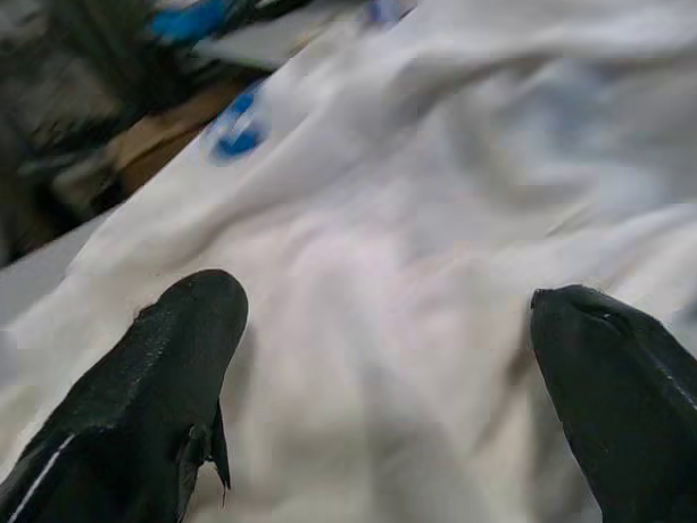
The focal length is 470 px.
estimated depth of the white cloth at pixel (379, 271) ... 0.12 m
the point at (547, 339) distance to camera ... 0.09 m
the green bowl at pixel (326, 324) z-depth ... not in frame
